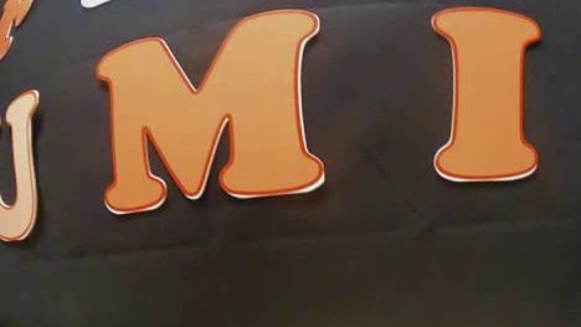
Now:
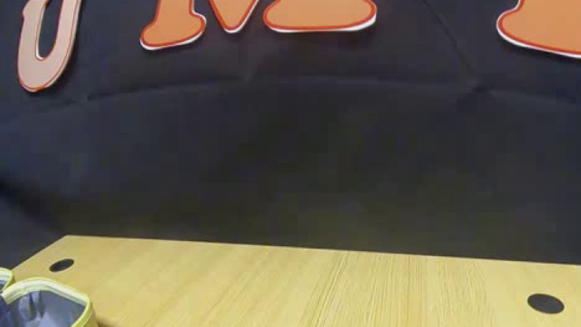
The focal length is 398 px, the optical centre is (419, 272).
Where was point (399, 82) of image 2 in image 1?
[355, 231]
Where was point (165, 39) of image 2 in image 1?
[130, 203]
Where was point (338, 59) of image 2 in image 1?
[295, 216]
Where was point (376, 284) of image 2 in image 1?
out of view
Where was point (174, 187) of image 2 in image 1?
out of view
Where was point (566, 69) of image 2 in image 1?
[503, 191]
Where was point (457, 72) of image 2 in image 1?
[405, 214]
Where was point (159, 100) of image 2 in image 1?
[136, 257]
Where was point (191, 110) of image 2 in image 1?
[169, 267]
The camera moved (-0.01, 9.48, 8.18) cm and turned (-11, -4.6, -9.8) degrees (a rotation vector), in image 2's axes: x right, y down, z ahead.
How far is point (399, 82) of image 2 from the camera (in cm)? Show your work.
In image 1: (355, 231)
Lens distortion: too large to triangulate
Depth ≈ 46.6 cm
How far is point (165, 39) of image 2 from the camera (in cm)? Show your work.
In image 1: (130, 203)
Lens distortion: too large to triangulate
Depth ≈ 39.4 cm
